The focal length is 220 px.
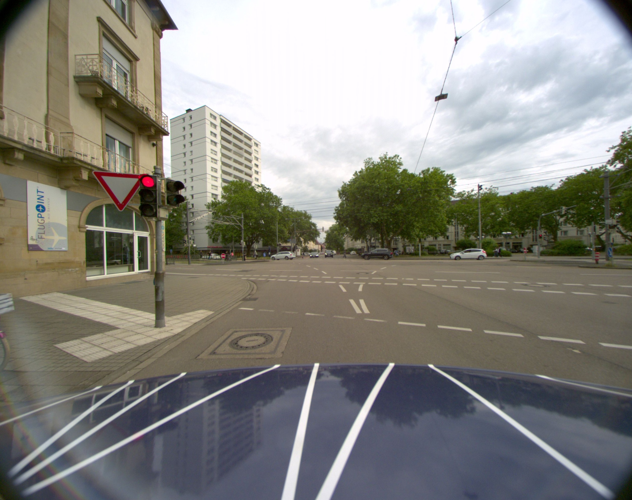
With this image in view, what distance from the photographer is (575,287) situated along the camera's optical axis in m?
8.49

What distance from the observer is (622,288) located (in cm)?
824

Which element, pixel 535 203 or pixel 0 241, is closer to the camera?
pixel 0 241

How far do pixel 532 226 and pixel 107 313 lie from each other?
84694mm

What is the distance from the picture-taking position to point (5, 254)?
648cm

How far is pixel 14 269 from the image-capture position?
21.8 feet

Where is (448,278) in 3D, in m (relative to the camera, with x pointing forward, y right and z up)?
(11.72, 6.90, -1.36)

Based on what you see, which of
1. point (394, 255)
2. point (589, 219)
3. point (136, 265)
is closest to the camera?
point (136, 265)

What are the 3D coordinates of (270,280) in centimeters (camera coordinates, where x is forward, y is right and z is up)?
(1259, -266, -161)

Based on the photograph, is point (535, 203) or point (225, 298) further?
point (535, 203)

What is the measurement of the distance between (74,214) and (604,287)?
20098 millimetres

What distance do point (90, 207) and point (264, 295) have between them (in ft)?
25.8

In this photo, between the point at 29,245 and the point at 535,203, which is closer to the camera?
the point at 29,245

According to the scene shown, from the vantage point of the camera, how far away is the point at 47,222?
750 cm

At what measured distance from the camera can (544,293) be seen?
7754 mm

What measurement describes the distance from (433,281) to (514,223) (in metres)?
71.3

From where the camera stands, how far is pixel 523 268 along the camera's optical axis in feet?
49.7

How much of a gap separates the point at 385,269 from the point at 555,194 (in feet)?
206

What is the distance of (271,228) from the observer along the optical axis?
188 ft

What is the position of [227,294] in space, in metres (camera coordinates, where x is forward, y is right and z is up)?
(8.76, -3.53, -1.66)

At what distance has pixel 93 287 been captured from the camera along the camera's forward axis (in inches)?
354

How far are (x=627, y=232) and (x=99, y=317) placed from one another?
7059 centimetres

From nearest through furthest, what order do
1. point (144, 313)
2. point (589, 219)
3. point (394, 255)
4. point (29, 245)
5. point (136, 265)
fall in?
point (144, 313), point (29, 245), point (136, 265), point (394, 255), point (589, 219)
